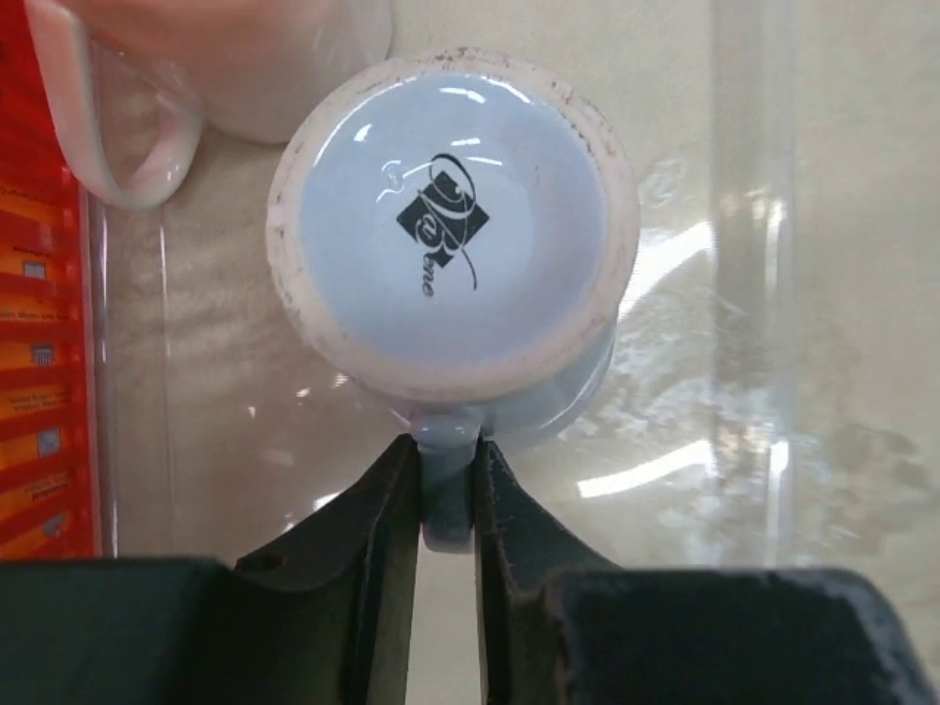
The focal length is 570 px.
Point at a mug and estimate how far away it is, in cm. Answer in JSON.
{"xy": [456, 206], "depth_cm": 9.9}
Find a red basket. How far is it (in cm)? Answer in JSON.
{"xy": [47, 451], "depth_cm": 18.3}
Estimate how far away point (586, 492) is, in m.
0.216
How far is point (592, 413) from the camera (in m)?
0.214
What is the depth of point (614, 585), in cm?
3.3
